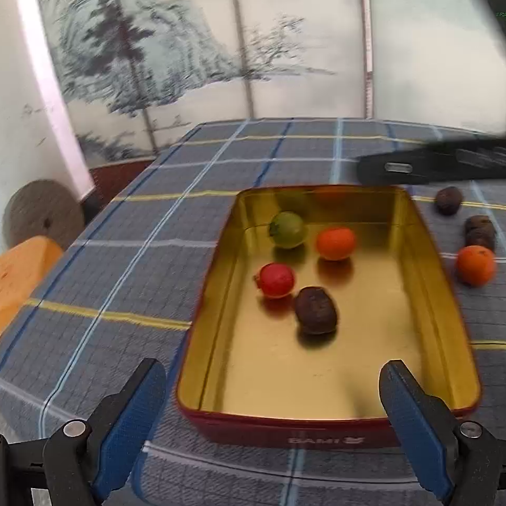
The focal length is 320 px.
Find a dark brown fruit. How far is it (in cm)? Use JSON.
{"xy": [315, 309], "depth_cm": 23.2}
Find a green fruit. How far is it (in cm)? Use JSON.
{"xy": [288, 230], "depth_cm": 30.0}
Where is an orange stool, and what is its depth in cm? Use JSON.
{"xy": [7, 281], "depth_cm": 61.8}
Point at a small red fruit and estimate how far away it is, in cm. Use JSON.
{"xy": [276, 279], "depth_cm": 25.7}
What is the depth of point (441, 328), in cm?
21.3
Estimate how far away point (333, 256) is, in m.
0.28
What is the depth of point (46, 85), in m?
1.13
